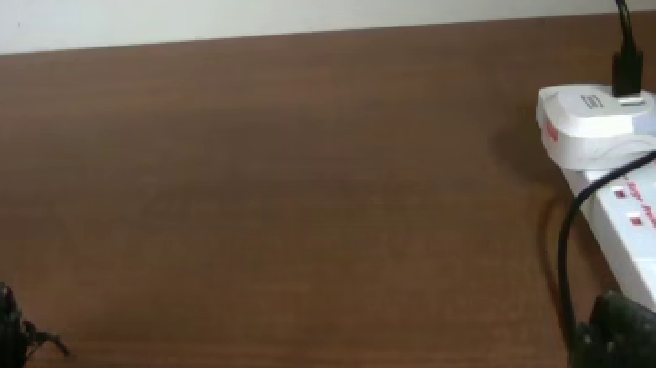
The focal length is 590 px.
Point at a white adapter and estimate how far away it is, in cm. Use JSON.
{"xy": [605, 130], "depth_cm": 33.3}
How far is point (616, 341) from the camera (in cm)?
8.5
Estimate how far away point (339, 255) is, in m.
0.34
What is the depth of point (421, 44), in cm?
58.1
